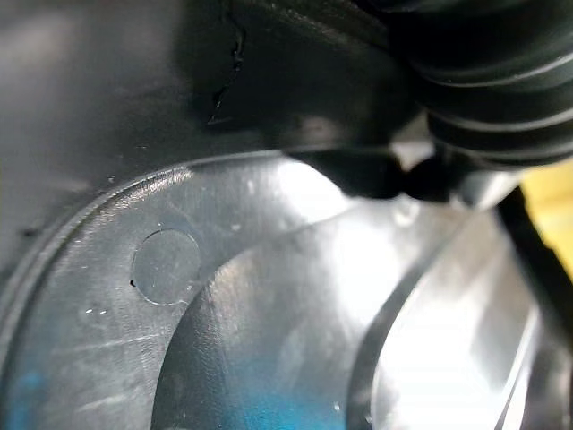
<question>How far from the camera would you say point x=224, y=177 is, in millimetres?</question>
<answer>71 millimetres.</answer>
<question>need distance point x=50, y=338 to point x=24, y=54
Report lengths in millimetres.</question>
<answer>50 millimetres.</answer>
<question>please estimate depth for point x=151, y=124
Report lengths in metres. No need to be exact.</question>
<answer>0.06 metres.</answer>
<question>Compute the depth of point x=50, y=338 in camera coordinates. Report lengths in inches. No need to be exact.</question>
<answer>2 inches.</answer>
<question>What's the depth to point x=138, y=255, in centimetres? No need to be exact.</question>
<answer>6 centimetres.</answer>
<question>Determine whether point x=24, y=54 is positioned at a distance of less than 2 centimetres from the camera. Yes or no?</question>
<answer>No.</answer>
